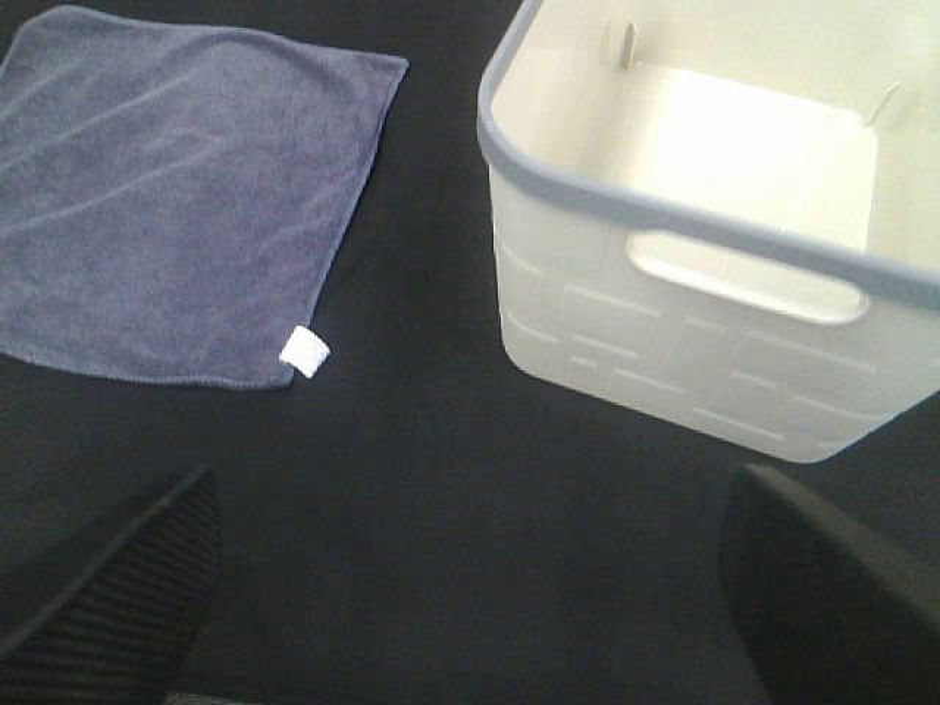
[request] How far off is the tag from the hand's fingertips?
(A) 172.6 centimeters
(B) 79.1 centimeters
(C) 36.3 centimeters
[reply] (C) 36.3 centimeters
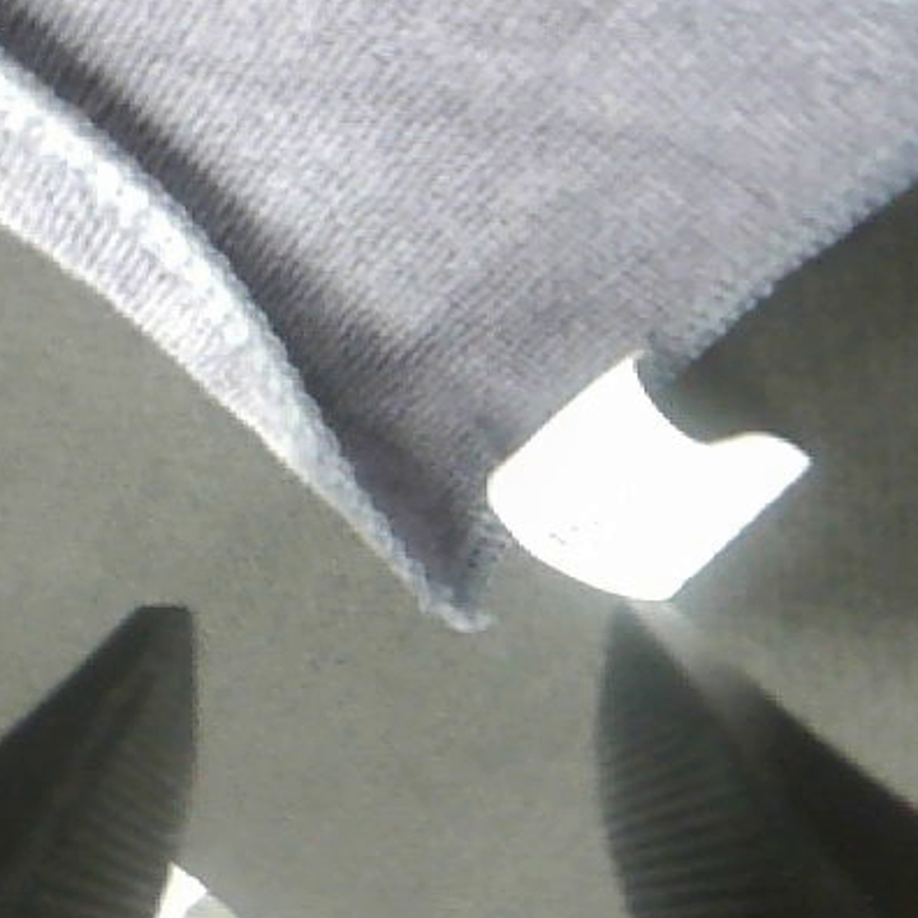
[request] How far off is the tag at (613, 497) from the hand's fingertips?
(A) 3.4 centimeters
(B) 6.2 centimeters
[reply] (A) 3.4 centimeters
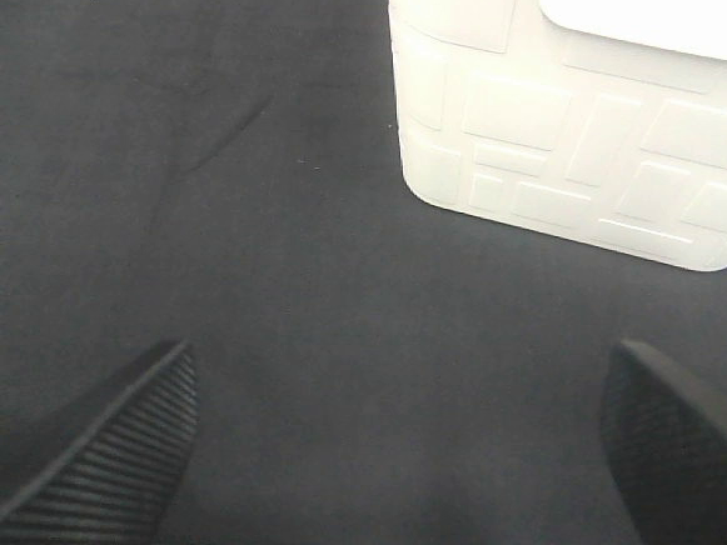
[request] How far off is the white bin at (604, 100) from the hand's fingertips?
(A) 28.2 centimeters
(B) 19.4 centimeters
(C) 41.1 centimeters
(D) 13.4 centimeters
[reply] (B) 19.4 centimeters
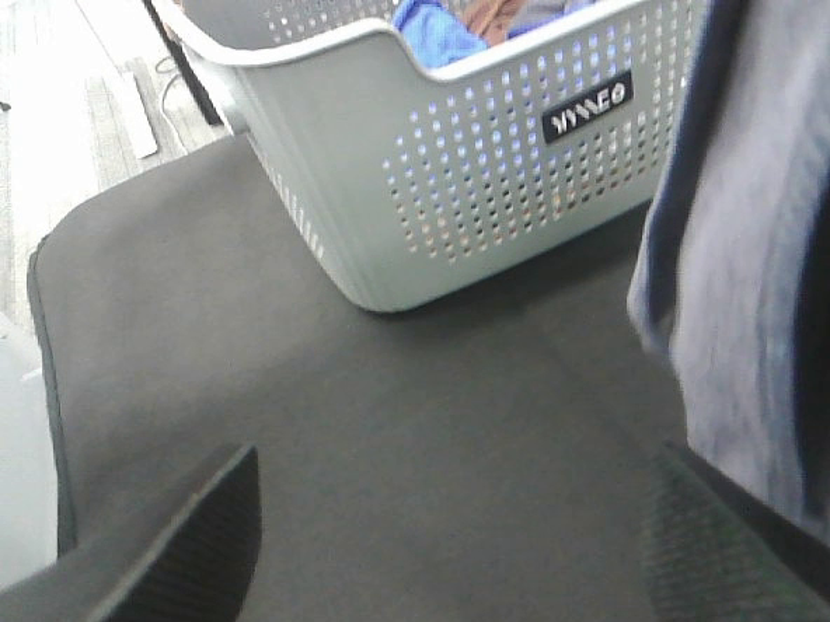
[request] How far off is the white basket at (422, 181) from the hand's fingertips?
(A) 27.7 centimeters
(B) 39.1 centimeters
[reply] (A) 27.7 centimeters
